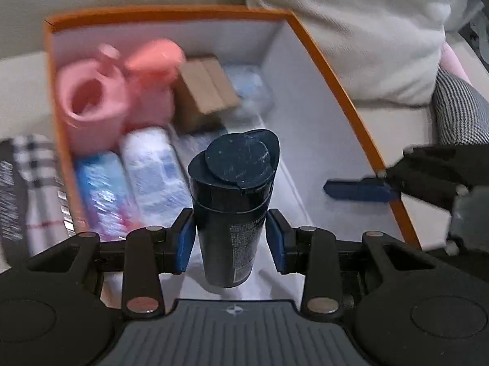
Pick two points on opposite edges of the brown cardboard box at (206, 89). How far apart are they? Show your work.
True span ≈ 5.3 cm
Edges: (176, 106), (228, 78)
Span in the image = √((228 − 176)² + (106 − 78)²) = 59 px
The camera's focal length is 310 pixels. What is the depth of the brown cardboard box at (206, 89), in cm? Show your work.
Depth = focal length × true span / span in the image = 310 × 5.3 / 59 = 27.8 cm
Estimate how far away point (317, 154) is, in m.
0.276
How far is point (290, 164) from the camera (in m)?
0.304
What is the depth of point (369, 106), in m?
0.468
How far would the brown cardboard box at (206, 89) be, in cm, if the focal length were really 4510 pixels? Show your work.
Depth = focal length × true span / span in the image = 4510 × 5.3 / 59 = 405.1 cm
